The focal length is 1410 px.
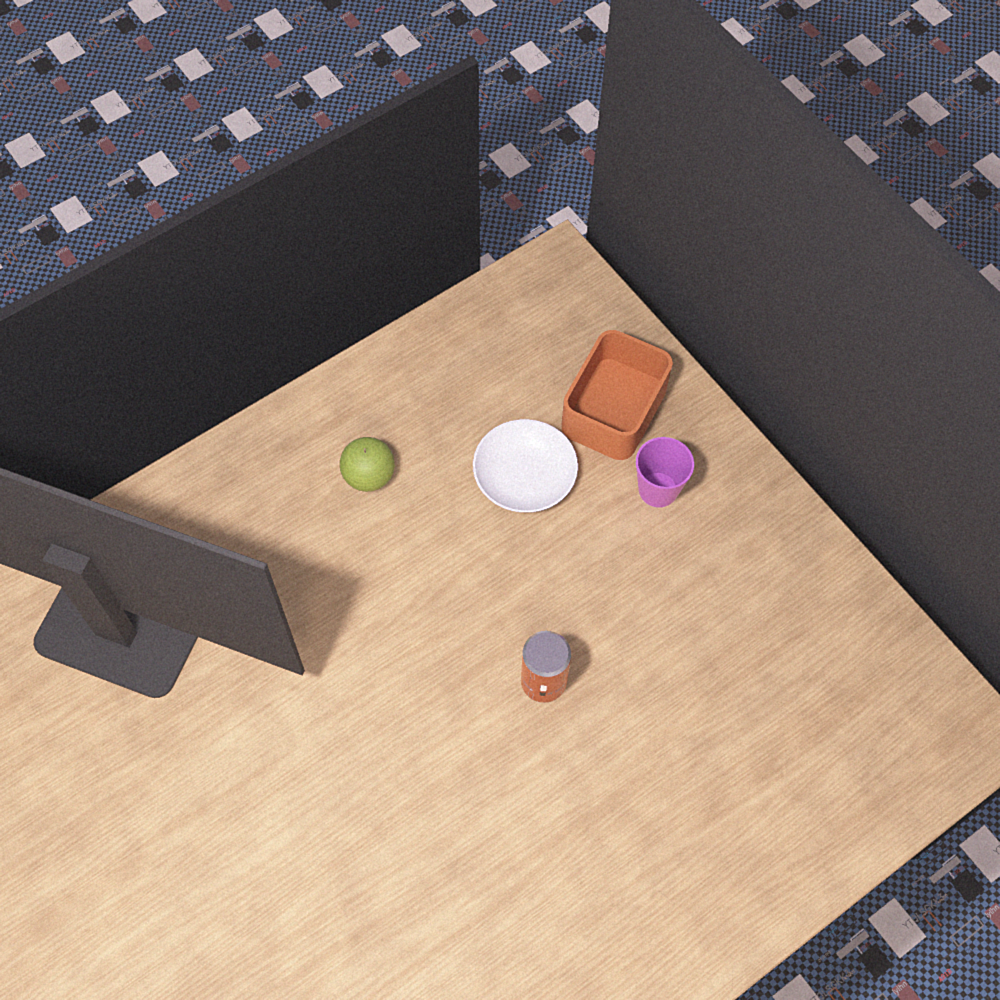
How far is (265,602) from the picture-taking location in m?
1.693

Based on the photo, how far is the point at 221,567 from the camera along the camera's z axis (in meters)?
1.638

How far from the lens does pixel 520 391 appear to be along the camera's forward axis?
2229 mm

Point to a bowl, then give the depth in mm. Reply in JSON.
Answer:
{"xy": [525, 465], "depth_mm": 2166}

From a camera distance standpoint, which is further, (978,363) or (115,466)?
(115,466)

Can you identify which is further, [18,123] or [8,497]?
[18,123]

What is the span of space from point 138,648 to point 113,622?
10.0cm

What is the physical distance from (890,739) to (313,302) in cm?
130.2

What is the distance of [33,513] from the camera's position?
1723 millimetres

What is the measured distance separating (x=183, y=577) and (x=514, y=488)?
1.967 ft

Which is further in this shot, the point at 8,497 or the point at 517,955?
the point at 517,955

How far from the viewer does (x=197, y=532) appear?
6.946 ft

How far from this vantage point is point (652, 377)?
2238 millimetres

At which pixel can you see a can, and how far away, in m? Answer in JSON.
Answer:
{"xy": [545, 666], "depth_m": 1.900}

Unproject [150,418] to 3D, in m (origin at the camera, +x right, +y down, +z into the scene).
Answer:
(-0.640, -0.149, 2.578)

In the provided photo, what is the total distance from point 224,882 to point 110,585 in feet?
1.400

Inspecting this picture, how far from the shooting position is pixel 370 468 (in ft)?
6.849

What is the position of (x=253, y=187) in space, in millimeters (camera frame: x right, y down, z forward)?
(-395, -500, 2255)

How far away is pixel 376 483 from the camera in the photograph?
210.2 cm
